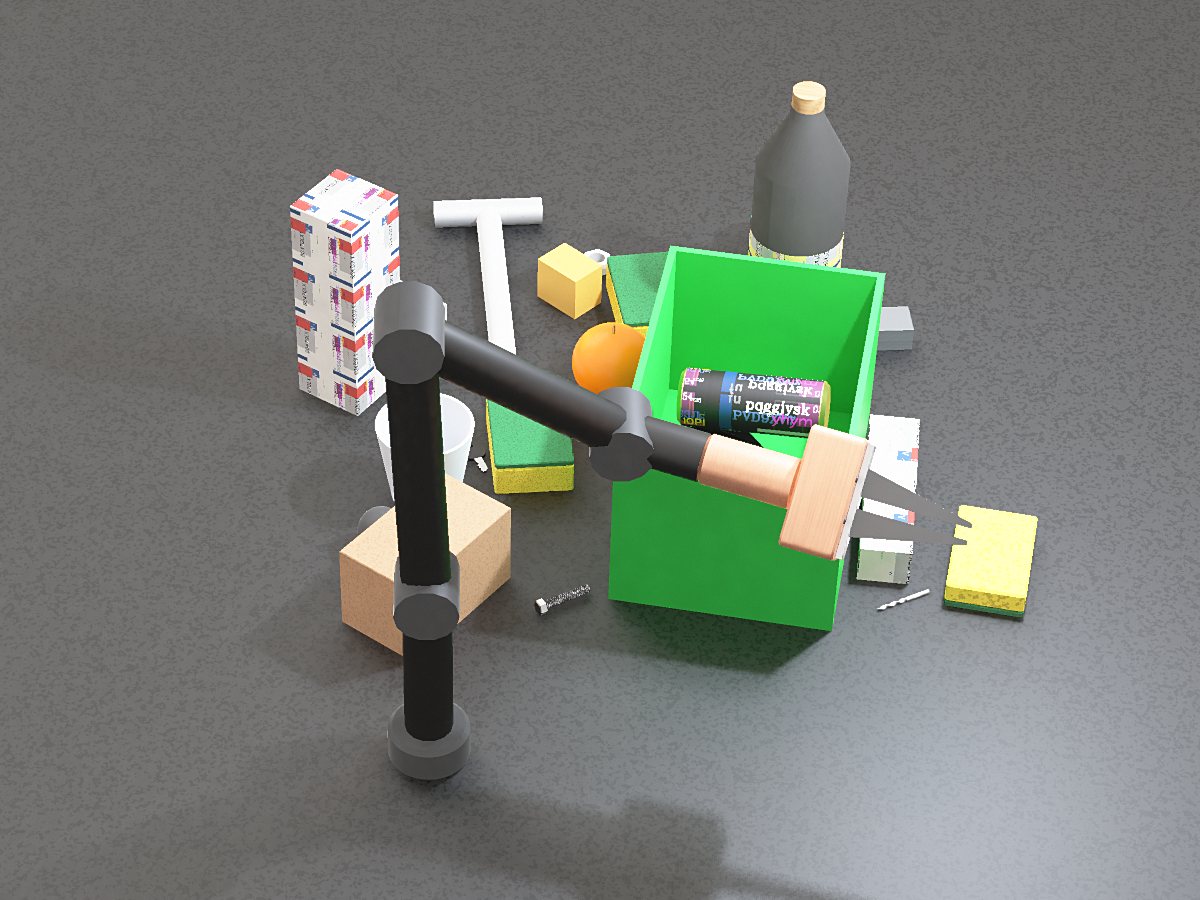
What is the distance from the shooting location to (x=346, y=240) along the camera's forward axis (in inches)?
106.70

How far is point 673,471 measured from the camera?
7.890 feet

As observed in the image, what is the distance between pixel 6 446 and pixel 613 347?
1.884 ft

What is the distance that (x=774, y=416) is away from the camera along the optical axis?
8.805 feet

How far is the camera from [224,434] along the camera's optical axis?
9.253ft

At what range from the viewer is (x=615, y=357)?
282.1cm

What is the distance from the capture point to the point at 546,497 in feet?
9.07

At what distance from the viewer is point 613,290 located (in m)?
2.96

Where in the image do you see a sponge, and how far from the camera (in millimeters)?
(991, 562), 2677 millimeters

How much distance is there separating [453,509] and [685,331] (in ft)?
1.11

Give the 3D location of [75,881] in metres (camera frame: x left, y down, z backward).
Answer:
(0.421, 0.346, -2.407)

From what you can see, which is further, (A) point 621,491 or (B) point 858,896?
(A) point 621,491

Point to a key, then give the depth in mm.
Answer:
(478, 455), 2802 mm

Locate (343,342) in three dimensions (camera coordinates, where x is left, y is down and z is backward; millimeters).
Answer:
(239, -100, -2794)

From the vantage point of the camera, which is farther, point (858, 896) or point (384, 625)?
point (384, 625)

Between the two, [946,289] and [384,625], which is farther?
[946,289]

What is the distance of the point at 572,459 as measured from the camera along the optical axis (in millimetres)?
2750

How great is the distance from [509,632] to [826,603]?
27.9 cm

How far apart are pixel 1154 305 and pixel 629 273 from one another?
1.734 feet
